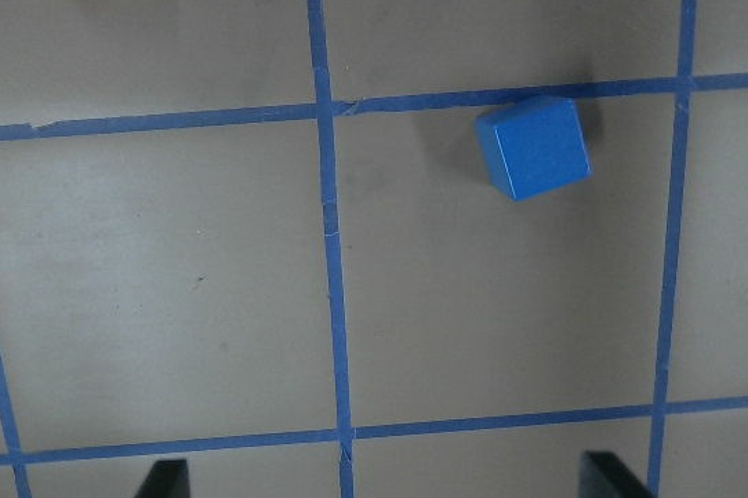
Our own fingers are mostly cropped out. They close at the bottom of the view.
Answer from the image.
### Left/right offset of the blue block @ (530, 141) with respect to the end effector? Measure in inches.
right: 4.1 inches

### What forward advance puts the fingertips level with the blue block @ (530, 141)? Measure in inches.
around 8.9 inches

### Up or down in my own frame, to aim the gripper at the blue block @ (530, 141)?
up

